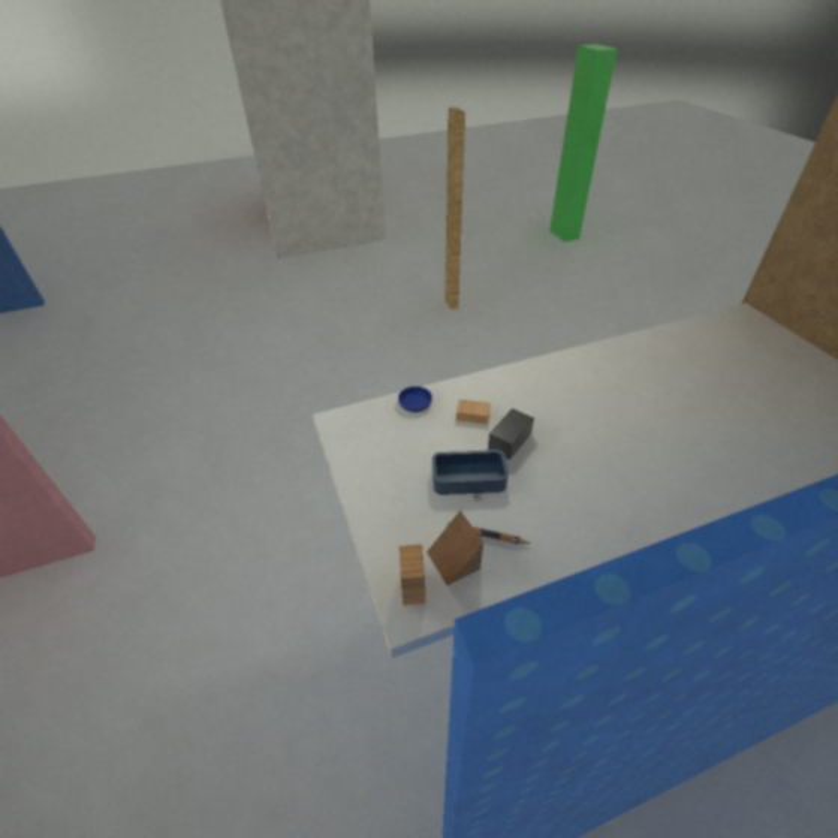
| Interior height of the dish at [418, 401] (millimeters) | 16 |
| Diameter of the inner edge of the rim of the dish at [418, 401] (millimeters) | 68 |
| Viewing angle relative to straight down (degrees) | 47 |
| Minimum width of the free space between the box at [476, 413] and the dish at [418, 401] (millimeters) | 55 |
